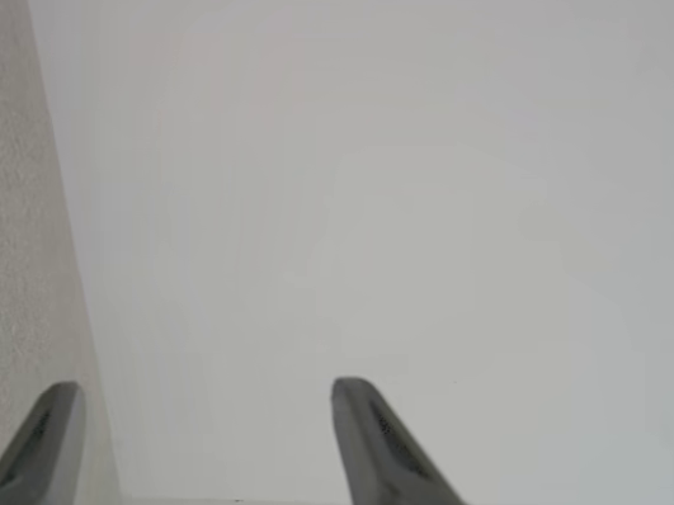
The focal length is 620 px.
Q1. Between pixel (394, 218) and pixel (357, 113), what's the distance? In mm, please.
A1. about 108 millimeters

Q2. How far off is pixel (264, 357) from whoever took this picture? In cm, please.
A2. about 67.8 centimeters

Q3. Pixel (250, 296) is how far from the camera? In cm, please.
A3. about 63.6 centimeters

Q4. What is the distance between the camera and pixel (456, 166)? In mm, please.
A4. about 581 millimeters

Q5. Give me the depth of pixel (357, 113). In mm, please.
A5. about 548 millimeters

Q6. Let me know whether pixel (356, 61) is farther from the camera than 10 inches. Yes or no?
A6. yes

